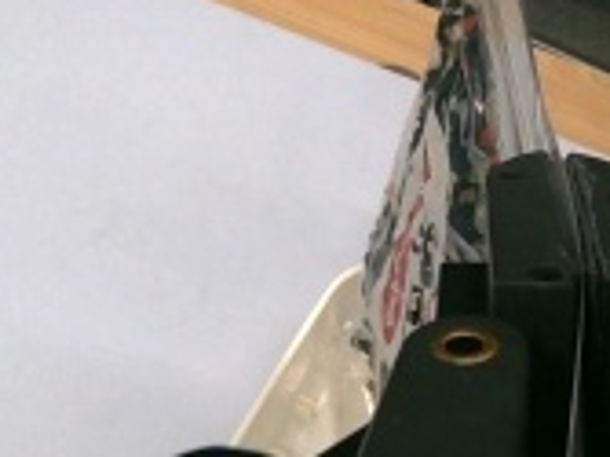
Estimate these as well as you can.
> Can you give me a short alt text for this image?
A patterned plastic package beside a black gripper above a cream container.
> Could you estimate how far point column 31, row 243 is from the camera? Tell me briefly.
42.9 centimeters from the camera.
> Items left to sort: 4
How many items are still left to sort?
4 items
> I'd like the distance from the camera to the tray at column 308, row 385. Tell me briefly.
Maybe 36.0 centimeters.
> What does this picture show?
It shows a close, blurry view of a printed, clear plastic package beside a black gripper, with a cream container below and a pale surface behind.
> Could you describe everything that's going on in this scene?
A clear plastic package with a busy printed design in black, white and red stands on edge next to black gripper parts, over a cream-coloured container. Behind them is a plain pale surface, with a strip of light wood crossing the top. The image is rather blurry.
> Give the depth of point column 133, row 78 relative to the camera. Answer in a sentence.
I'd estimate 48.3 centimeters.
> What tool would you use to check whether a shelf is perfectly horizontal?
A spirit level
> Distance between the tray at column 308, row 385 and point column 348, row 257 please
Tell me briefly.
Looks like 8.1 centimeters.
